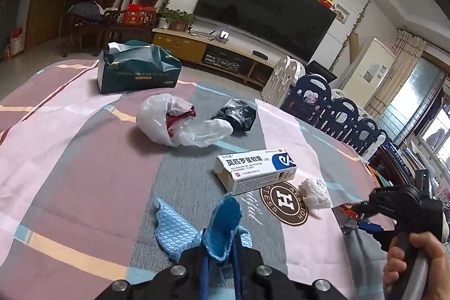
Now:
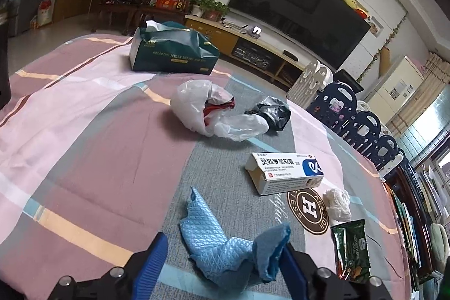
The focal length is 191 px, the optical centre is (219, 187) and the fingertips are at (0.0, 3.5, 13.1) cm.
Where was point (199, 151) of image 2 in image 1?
[168, 162]
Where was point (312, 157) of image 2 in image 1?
[282, 151]
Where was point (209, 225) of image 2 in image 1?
[180, 229]
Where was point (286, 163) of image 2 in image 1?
[254, 160]
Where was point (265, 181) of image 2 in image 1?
[233, 181]
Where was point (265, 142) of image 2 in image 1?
[233, 143]
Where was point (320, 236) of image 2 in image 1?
[299, 227]
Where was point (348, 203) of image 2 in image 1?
[325, 189]
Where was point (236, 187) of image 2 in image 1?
[206, 191]
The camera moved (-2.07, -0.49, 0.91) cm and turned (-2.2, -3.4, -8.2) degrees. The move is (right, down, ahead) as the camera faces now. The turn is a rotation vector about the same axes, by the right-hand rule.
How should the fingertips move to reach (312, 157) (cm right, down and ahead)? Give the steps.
Match in image 1: (282, 151)
Lens distortion: too large to triangulate
Depth by eye: about 27.8 cm
Right of the camera: about 14.9 cm
Down from the camera: about -4.8 cm
From the fingertips = (right, down, depth) - fingertips = (14.9, -4.8, 27.8) - (0.0, 3.5, 13.1) = (14.9, -8.3, 14.7) cm
If I closed now, would that point be between the fingertips? no
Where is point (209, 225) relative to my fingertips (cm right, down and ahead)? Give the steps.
Match in image 1: (180, 229)
Lens distortion: too large to triangulate
Depth by eye: about 15.3 cm
Right of the camera = (x - centre x) * depth / focal length = (209 - 219) * 15.3 / 191 = -0.8 cm
Down from the camera = (y - centre y) * depth / focal length = (225 - 187) * 15.3 / 191 = 3.0 cm
From the fingertips = (right, down, depth) - fingertips = (-0.8, 3.0, 15.3) - (0.0, 3.5, 13.1) = (-0.8, -0.5, 2.2) cm
If I closed now, would that point be between the fingertips? no
